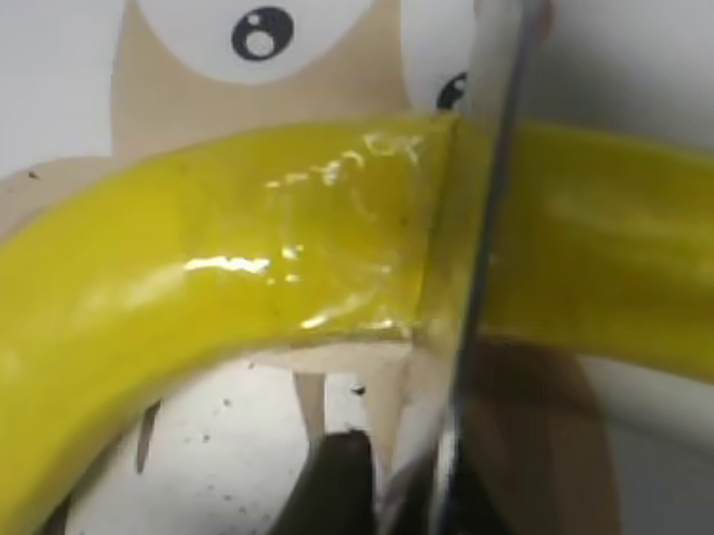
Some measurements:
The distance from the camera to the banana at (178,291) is 11 centimeters.
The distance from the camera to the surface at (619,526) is 14 centimeters.
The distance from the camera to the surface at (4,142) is 15 centimeters.
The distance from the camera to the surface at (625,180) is 11 centimeters.
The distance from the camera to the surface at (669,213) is 11 centimeters.
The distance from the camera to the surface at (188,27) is 15 centimeters.
